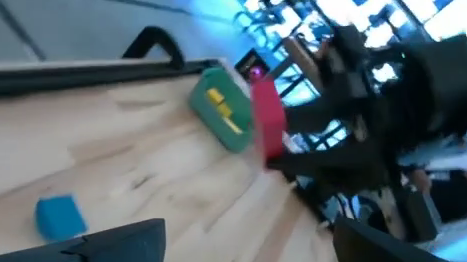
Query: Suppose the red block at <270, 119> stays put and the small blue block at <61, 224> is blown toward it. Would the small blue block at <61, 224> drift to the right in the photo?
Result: yes
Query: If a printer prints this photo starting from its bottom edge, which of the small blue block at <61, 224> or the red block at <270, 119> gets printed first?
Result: the small blue block
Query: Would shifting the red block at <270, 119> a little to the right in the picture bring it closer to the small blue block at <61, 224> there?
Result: no
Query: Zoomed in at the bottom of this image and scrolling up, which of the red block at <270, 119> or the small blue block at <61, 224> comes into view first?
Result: the small blue block
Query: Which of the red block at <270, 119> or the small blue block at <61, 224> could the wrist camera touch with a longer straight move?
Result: the small blue block
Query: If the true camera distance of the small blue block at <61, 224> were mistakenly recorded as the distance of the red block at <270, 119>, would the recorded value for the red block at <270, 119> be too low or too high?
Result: too high
